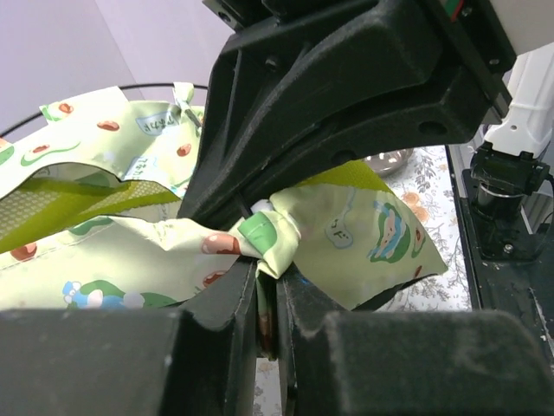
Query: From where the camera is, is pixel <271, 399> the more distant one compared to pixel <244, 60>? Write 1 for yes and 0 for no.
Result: 1
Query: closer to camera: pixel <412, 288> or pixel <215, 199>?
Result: pixel <215, 199>
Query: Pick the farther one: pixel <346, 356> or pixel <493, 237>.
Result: pixel <493, 237>
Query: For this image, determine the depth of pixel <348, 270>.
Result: 0.200 m
